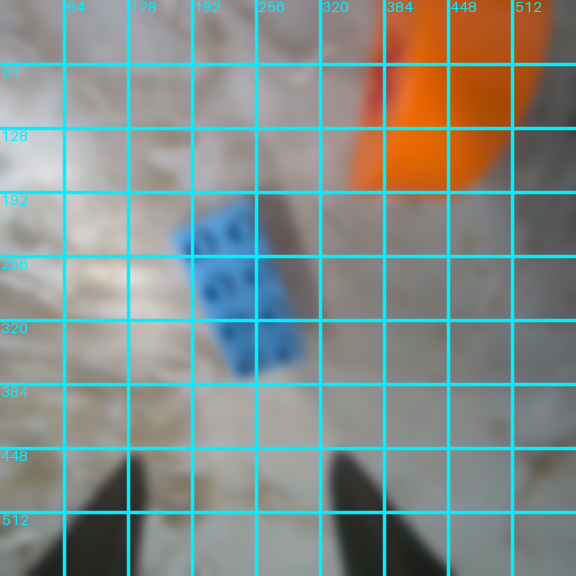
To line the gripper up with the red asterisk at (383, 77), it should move 43 millimetres right and 97 millimetres up.
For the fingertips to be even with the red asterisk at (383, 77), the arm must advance 53 millimetres.
